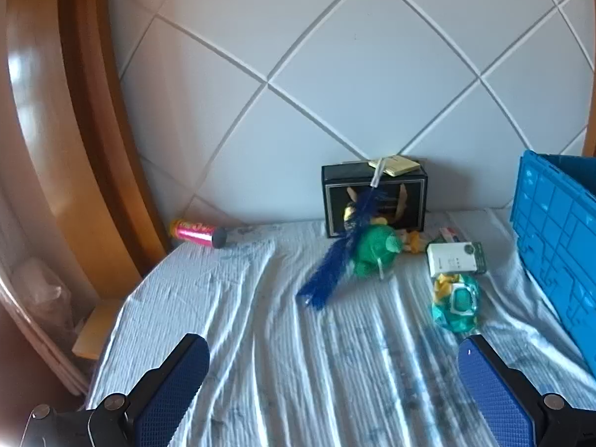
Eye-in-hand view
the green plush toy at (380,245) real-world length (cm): 12.9
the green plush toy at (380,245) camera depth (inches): 27.5
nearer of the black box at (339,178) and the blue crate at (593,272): blue crate
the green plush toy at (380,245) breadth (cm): 9.0
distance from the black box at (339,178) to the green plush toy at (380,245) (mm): 212
